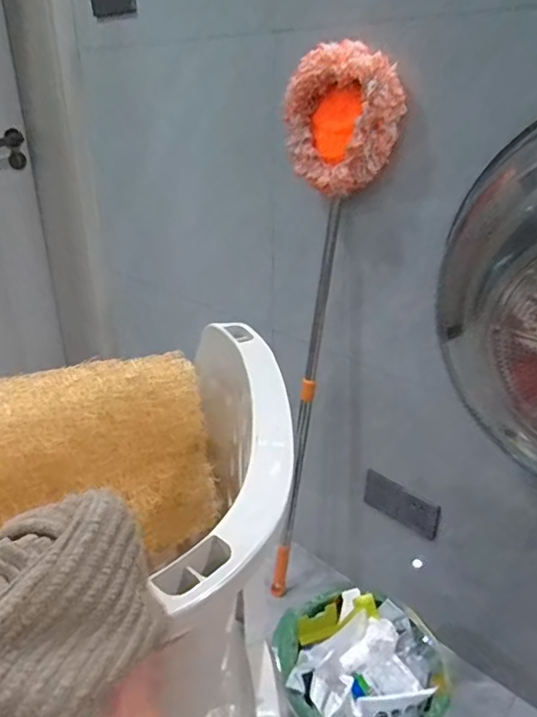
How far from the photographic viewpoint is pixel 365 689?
84.4 cm

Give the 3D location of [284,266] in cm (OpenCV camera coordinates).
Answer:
(3.4, -19.1, 113.3)

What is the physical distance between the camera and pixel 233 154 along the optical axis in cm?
111.2

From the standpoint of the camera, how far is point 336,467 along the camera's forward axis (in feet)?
3.999

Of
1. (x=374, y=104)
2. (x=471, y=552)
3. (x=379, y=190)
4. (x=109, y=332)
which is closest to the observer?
(x=374, y=104)

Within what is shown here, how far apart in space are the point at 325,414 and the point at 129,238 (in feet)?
2.244

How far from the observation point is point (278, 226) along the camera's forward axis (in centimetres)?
110.5

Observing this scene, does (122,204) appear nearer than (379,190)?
No

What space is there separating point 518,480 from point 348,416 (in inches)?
13.99

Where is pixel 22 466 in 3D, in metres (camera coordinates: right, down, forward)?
(-0.121, 0.053, 0.267)

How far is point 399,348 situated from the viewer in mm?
1021

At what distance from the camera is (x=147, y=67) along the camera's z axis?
3.951 feet

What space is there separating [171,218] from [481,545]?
38.43 inches

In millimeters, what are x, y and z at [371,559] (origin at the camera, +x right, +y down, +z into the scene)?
(233, 454, 1224)

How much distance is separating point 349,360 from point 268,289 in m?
0.239

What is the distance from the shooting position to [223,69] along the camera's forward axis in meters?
1.069

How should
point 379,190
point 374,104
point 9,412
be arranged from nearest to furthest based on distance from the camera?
point 9,412 → point 374,104 → point 379,190

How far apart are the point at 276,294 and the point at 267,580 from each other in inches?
26.06

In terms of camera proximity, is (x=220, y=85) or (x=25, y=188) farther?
(x=25, y=188)

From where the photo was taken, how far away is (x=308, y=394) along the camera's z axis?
1.099 m

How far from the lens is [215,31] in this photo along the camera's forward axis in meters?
1.071

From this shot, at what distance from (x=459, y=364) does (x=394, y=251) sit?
289 mm

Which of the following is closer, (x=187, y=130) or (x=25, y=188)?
(x=187, y=130)
